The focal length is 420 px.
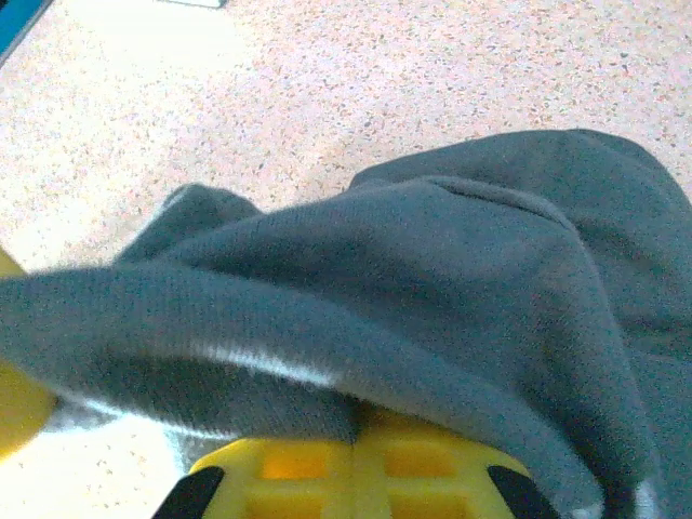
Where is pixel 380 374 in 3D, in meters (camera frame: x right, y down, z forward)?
(0.005, 0.017, 0.065)

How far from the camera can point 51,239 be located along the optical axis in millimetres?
355

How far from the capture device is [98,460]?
269mm

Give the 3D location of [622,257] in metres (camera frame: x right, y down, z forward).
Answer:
(0.123, -0.003, 0.188)

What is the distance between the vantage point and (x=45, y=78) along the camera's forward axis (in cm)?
44.5

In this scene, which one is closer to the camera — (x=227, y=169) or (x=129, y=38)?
(x=227, y=169)

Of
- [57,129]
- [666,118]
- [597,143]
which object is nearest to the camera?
[597,143]

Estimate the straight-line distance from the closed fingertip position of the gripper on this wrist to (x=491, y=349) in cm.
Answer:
3.6

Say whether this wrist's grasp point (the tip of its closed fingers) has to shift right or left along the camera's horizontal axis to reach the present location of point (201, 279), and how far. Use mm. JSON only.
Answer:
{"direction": "left", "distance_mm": 23}

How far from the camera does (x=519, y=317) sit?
4.03 inches

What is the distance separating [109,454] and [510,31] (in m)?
0.396

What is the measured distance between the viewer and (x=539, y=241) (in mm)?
104

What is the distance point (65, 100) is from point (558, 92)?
45.0 centimetres

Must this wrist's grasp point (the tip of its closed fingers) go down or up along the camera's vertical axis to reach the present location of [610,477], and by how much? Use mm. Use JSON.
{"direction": "down", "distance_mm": 18}

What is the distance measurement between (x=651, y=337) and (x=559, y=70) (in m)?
0.190

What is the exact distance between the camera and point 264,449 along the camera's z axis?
0.070m

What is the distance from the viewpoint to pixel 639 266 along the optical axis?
7.30 inches

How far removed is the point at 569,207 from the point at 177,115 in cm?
32.0

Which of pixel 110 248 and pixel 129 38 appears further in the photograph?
pixel 129 38

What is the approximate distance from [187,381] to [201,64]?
392mm

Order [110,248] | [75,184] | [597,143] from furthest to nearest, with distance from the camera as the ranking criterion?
[75,184]
[110,248]
[597,143]

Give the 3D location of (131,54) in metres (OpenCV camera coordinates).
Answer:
(-0.216, -0.209, 0.418)

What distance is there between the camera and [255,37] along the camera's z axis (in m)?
0.375

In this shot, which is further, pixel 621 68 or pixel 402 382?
pixel 621 68

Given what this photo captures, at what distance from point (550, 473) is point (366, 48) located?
1.084 ft

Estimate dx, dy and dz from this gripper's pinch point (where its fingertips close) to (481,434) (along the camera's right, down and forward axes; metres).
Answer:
(0.022, -0.005, -0.021)

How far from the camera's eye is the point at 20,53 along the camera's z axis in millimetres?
477
